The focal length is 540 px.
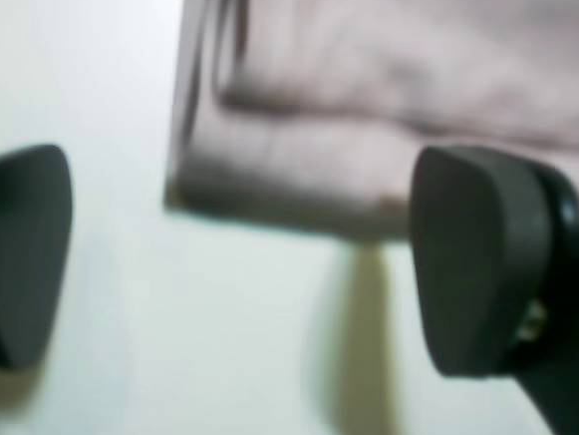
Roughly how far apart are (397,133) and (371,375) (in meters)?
0.064

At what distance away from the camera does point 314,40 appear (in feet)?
0.470

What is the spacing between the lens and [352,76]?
14.5 centimetres

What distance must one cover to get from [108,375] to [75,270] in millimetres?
26

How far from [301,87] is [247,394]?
79 mm

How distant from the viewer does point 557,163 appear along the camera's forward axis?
158 mm

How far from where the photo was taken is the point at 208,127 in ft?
0.444

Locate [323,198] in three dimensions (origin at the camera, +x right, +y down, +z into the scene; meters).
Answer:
(0.008, -0.005, 0.141)

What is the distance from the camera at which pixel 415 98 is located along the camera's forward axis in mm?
149

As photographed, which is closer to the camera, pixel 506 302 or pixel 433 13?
pixel 506 302

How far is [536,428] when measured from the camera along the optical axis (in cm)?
15.0

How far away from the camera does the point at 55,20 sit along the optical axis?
5.05 inches

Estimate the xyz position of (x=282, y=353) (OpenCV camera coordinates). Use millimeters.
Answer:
(-2, 34, 136)

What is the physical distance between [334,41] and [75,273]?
0.089m

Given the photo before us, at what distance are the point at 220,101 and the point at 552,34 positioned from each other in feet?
0.319

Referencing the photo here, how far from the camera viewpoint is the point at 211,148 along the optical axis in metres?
0.135

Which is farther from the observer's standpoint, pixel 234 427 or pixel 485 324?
pixel 234 427

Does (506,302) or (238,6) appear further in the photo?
(238,6)

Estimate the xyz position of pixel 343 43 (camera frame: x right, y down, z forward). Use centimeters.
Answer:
(1.4, -4.6, 14.5)

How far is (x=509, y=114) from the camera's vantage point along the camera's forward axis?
0.508 feet

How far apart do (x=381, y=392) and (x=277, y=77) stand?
0.085 m
